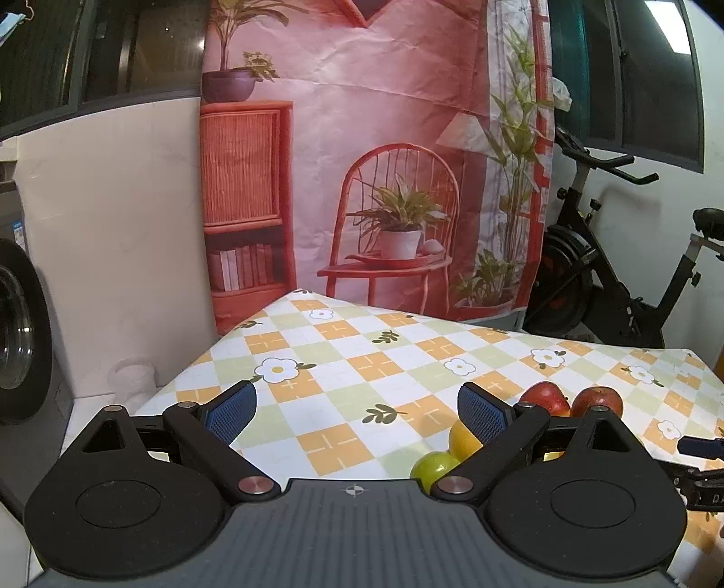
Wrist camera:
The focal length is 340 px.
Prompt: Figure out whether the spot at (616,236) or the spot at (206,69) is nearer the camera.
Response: The spot at (206,69), by the look of it.

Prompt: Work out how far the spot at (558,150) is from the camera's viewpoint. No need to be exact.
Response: The camera is 117 cm from the spot at (558,150).

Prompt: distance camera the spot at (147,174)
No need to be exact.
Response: Approximately 82 cm.

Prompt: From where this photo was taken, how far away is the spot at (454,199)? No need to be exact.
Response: The spot at (454,199) sits about 98 cm away.

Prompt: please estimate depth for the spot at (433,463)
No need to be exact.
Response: Estimated at 23 cm.

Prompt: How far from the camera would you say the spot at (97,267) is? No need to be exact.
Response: Approximately 84 cm.

